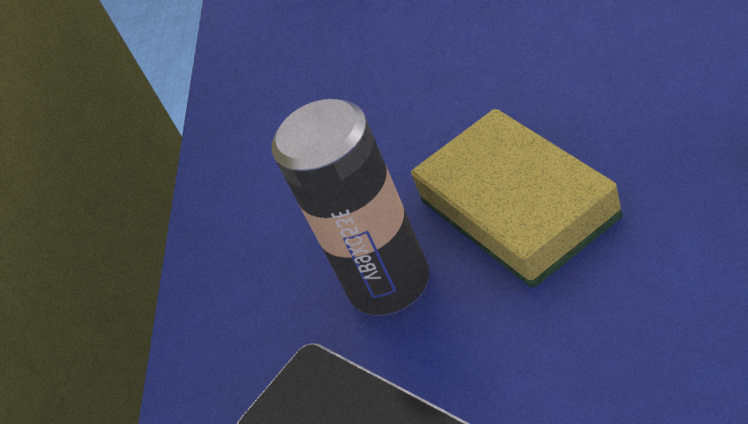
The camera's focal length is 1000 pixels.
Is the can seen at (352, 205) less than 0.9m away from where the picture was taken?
Yes.
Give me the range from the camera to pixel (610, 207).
0.587m.
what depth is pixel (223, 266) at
0.678m.
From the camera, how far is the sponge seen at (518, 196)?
0.596m.
